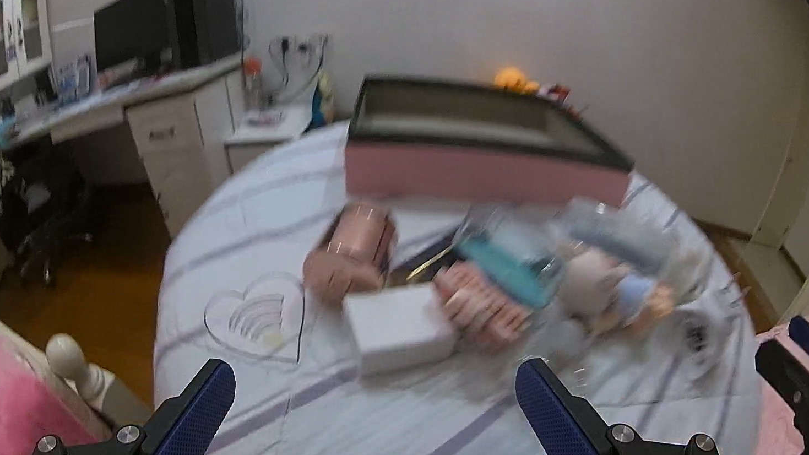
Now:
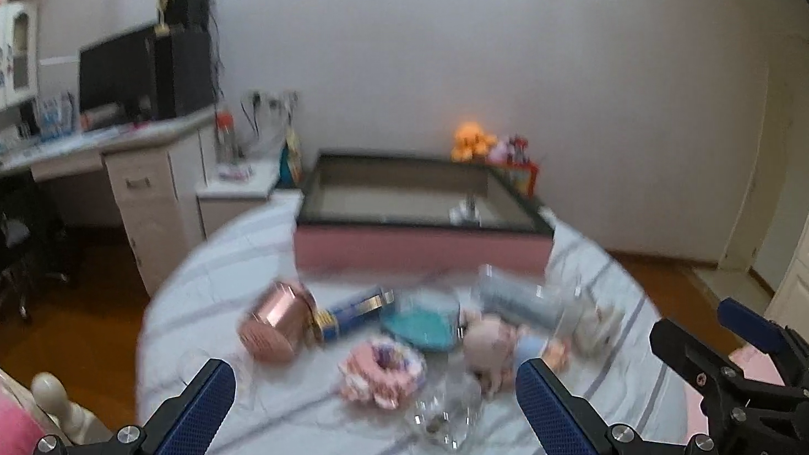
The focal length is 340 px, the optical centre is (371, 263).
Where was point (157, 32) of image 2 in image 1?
out of view
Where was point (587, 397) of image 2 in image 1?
[680, 351]
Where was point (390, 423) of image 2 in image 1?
[483, 381]
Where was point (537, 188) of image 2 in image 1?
hidden
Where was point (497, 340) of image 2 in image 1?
[601, 278]
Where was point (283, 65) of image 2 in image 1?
[311, 9]
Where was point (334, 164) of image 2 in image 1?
[379, 89]
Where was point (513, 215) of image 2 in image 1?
[580, 149]
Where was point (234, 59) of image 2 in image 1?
[259, 5]
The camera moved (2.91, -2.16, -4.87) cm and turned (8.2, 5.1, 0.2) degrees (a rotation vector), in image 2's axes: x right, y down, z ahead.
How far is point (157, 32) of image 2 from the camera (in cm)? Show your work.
Same point in image 1: out of view, so can't triangulate
Depth by eye ≈ 83.1 cm
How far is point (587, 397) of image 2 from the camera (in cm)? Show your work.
Same point in image 1: (680, 351)
Lens distortion: too large to triangulate
Depth by eye ≈ 20.5 cm
